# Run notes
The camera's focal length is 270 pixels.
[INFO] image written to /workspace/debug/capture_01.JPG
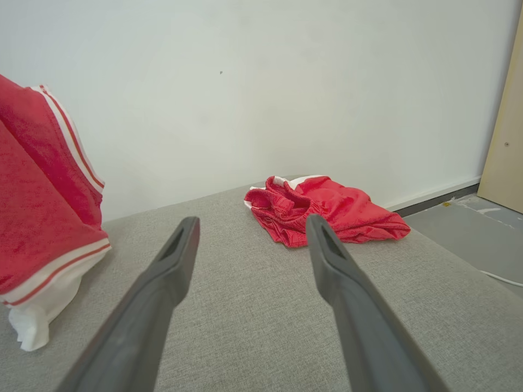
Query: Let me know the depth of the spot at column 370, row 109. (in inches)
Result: 27.7 in.
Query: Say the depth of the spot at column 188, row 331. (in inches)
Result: 8.7 in.
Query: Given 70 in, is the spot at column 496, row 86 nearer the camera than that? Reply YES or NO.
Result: YES.
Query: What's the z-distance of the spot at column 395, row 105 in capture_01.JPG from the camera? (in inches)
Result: 28.3 in.
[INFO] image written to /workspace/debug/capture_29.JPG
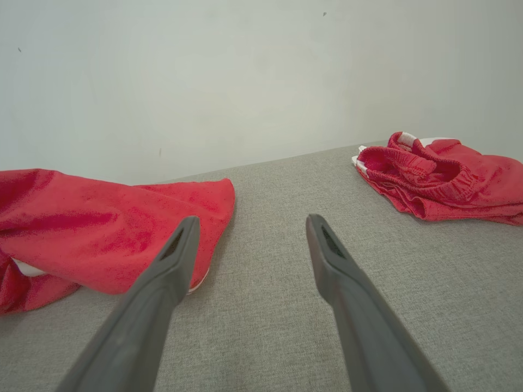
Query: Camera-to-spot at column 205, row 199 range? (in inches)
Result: 10.9 in.
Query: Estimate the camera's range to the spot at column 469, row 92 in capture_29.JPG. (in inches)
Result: 22.4 in.
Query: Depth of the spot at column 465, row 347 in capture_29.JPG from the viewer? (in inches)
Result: 5.9 in.
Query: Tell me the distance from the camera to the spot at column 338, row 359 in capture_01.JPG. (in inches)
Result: 7.4 in.
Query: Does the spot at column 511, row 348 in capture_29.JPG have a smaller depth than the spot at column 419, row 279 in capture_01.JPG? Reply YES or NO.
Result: YES.
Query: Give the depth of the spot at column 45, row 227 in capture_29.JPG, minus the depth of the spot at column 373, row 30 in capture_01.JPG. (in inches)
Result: -16.2 in.
